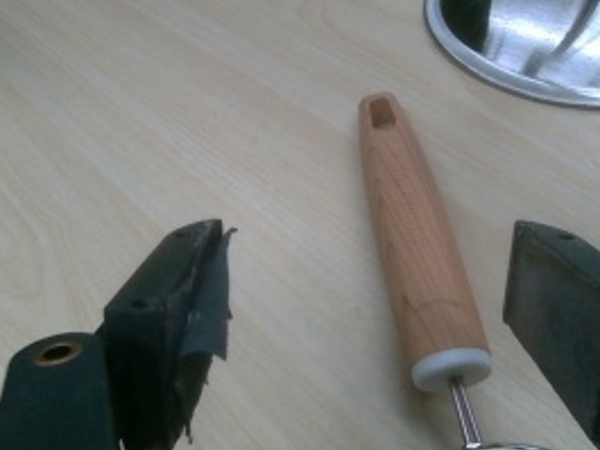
Depth of point (x=381, y=344) from the viewer? Answer: 0.148 m
Out of point (x=152, y=21) and point (x=272, y=408), which one is the farther away? Answer: point (x=152, y=21)
What is the distance between the camera and point (x=510, y=136)? Answer: 0.188 m
I want the depth gap: how far behind point (x=560, y=435) is point (x=349, y=272)? Answer: 0.038 m
camera to point (x=3, y=111) distance pls Answer: 0.245 m
How far are point (x=381, y=344) and point (x=152, y=21) from each other? Answer: 0.222 m
Distance from point (x=560, y=435) to point (x=3, y=111)? Answer: 0.268 m
